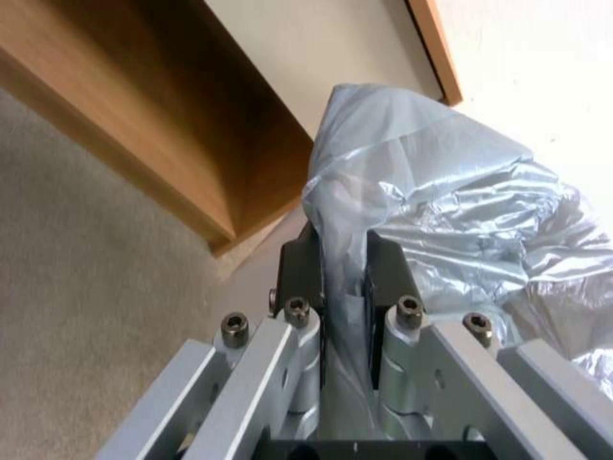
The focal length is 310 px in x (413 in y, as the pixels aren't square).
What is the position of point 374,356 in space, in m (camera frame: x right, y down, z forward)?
(0.022, 0.031, 0.100)

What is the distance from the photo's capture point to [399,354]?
0.292 ft

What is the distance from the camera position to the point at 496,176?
0.157 m

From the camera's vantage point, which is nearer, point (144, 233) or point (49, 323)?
point (49, 323)

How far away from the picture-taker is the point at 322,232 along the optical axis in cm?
11.7

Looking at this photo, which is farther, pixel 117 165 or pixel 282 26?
pixel 117 165

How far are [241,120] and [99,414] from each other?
0.433 m

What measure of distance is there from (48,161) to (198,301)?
247mm

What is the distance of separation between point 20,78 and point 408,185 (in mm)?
441

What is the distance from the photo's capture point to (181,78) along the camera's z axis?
523 millimetres

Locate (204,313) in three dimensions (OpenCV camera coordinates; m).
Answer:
(-0.170, 0.105, 0.518)

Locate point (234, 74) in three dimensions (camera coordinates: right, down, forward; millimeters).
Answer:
(-149, -239, 642)

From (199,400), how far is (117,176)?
466 millimetres

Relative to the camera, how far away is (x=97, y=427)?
1.159 ft

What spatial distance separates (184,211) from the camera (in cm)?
49.7

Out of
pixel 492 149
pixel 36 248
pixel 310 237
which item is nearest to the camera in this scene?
pixel 310 237

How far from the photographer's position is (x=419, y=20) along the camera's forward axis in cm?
26.6

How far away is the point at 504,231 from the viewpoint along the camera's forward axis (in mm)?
168

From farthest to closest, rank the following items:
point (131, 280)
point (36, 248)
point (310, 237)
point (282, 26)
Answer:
point (131, 280), point (36, 248), point (282, 26), point (310, 237)

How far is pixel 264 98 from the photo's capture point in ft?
2.218

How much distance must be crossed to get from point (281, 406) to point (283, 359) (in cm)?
1.0

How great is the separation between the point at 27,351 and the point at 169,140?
26.2 cm

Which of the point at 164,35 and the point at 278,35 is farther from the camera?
the point at 164,35
